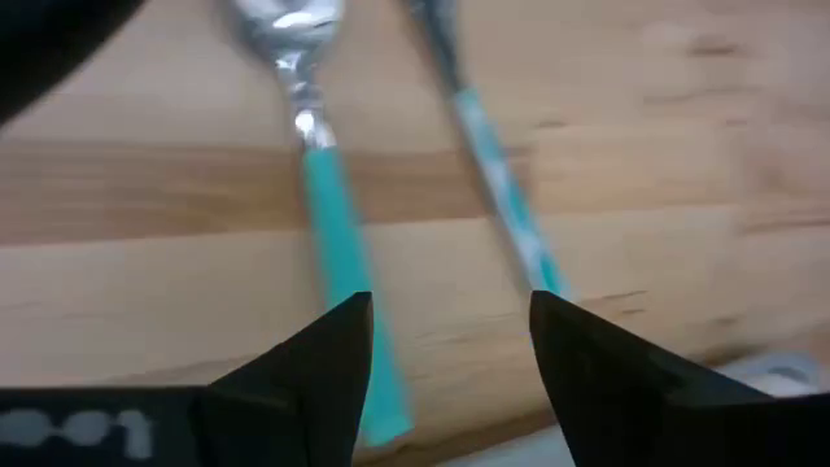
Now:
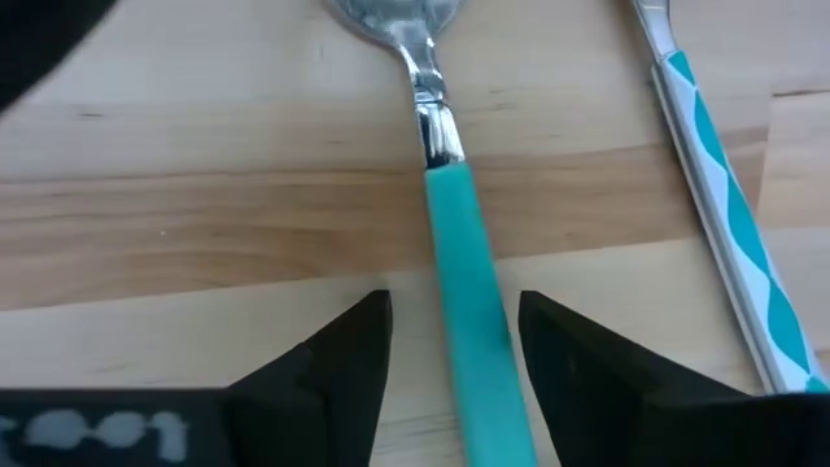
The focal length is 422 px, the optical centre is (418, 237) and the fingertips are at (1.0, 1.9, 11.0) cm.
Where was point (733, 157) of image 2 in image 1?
[511, 164]
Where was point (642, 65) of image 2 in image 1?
[443, 97]
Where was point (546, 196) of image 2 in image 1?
[383, 182]
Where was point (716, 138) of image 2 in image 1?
[494, 149]
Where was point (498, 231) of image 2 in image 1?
[353, 205]
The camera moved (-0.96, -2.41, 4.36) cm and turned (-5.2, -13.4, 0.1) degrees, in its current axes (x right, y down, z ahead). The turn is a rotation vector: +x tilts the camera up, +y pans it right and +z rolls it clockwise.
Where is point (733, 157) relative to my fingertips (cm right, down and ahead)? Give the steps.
In image 1: (511, 164)
Lens distortion: small
Corrected for the turn = (511, 164) rotated by (5.2, 13.4, -0.1) degrees = (626, 115)
Shift in x = 626 − 733 = -107 px
Pixels from centre = 626 − 418 = 208 px
Depth = (focal length × move right − pixels from centre × move ahead) ÷ shift = (422 × (-0.96) − 208 × 4.36) ÷ (-107) = (-405.12 − 906.88) ÷ (-107) = -1312 ÷ (-107) = 12.3 cm
Right of the camera ≈ 9.4 cm
Down from the camera ≈ -2.3 cm
Offset = (right, down, depth) − fingertips = (9.4, -2.3, 12.3) − (1.0, 1.9, 11.0) = (8.4, -4.2, 1.3) cm
Is that point where the fingertips would close? no
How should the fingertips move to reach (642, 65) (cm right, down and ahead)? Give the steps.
In image 1: (443, 97)
Lens distortion: small
Corrected for the turn = (443, 97) rotated by (5.2, 13.4, -0.1) degrees = (548, 45)
Shift in x = 548 − 642 = -94 px
Pixels from centre = 548 − 418 = 130 px
Depth = (focal length × move right − pixels from centre × move ahead) ÷ shift = (422 × (-0.96) − 130 × 4.36) ÷ (-94) = (-405.12 − 566.8) ÷ (-94) = -971.92 ÷ (-94) = 10.3 cm
Right of the camera ≈ 5.6 cm
Down from the camera ≈ -4.3 cm
Offset = (right, down, depth) − fingertips = (5.6, -4.3, 10.3) − (1.0, 1.9, 11.0) = (4.6, -6.2, -0.7) cm
Is that point where the fingertips would close? no
